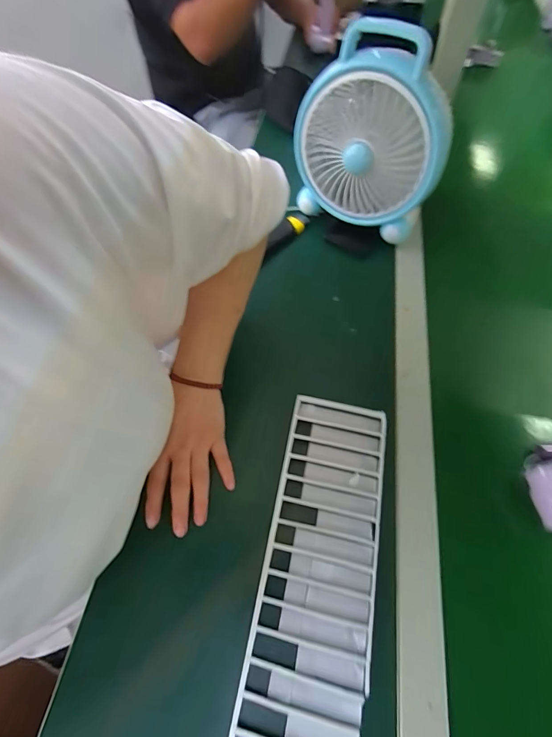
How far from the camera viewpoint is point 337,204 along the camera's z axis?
0.57 m

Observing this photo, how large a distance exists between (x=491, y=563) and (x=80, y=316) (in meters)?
0.47

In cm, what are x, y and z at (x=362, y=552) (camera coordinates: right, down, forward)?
(8.8, 18.5, 36.5)

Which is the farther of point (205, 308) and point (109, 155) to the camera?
point (205, 308)

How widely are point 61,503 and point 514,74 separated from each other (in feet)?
4.92

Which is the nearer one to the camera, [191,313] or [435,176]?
[191,313]

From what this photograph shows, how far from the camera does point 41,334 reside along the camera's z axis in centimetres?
20.7

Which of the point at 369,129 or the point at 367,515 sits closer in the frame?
the point at 367,515

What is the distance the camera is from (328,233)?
598 mm

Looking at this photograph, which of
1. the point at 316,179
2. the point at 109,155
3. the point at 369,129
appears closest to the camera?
the point at 109,155

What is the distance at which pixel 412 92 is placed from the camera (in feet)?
1.37

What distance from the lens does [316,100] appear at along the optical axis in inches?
18.54

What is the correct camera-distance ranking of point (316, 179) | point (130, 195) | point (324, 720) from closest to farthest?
1. point (130, 195)
2. point (324, 720)
3. point (316, 179)

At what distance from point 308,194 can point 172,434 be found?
0.43 m

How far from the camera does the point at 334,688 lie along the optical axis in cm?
31.6

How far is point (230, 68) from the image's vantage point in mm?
1028

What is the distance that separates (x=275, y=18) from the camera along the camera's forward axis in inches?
43.48

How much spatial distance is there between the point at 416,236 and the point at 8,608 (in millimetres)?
641

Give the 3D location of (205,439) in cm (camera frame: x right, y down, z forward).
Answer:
(-8.0, 7.9, 40.6)

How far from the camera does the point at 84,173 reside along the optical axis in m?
0.19

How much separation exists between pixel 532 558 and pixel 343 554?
210 mm

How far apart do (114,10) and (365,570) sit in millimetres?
1487

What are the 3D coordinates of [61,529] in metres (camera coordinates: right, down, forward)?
(-0.155, 0.116, 0.264)
